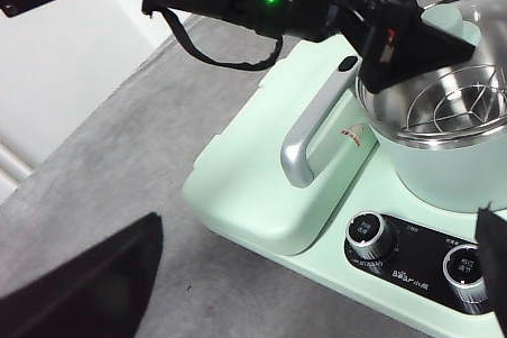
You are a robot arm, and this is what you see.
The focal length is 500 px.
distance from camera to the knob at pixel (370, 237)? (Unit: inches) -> Roughly 15.4 inches
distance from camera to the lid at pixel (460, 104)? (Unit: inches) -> Roughly 15.1 inches
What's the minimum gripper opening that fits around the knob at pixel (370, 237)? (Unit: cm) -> Roughly 3.8 centimeters
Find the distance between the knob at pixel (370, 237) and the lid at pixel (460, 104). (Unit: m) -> Roughly 0.123 meters
